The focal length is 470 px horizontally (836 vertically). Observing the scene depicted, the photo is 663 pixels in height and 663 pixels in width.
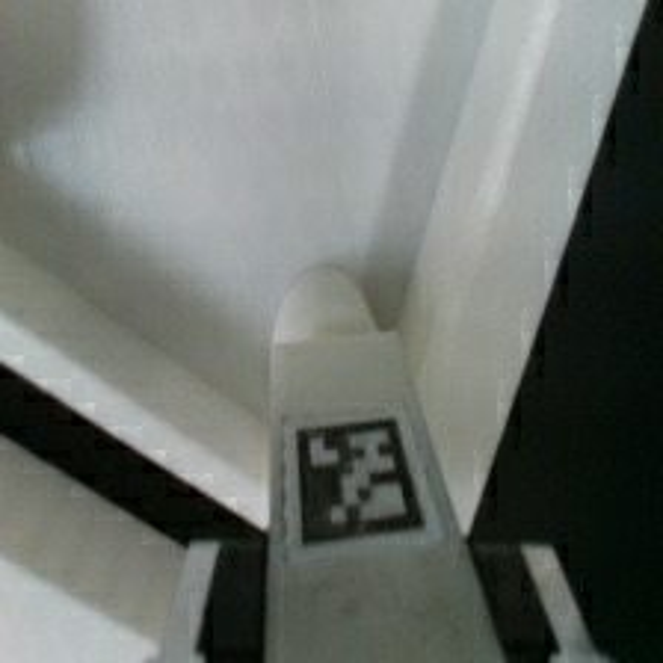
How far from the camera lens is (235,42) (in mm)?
131

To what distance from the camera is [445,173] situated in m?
0.141

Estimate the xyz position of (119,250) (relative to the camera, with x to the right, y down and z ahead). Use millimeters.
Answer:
(-62, -12, 135)

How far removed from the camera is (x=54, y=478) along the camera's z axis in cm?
13.8

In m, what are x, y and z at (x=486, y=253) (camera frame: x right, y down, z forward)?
(0.040, -0.011, 0.123)

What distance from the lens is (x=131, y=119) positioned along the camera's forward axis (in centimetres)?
13.0

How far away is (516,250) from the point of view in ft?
0.406

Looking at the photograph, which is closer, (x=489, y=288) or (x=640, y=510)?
(x=489, y=288)

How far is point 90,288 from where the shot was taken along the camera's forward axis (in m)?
0.136

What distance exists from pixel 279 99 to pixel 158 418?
62 mm

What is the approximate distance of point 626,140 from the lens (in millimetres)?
150

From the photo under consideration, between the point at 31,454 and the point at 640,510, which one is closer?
the point at 31,454

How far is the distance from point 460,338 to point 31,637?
0.122m

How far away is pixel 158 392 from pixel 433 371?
0.262 feet

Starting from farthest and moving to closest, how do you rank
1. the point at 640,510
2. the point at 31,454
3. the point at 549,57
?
the point at 640,510, the point at 31,454, the point at 549,57

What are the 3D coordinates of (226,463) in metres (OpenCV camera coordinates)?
(-0.032, 0.023, 0.137)

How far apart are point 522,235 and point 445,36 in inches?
1.60

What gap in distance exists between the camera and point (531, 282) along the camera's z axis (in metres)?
0.125

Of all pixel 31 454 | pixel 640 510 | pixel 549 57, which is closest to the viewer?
pixel 549 57

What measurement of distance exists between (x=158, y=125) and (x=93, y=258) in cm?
2.9

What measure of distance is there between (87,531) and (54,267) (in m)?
0.043

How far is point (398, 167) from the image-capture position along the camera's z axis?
0.141 m

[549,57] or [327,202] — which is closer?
[549,57]
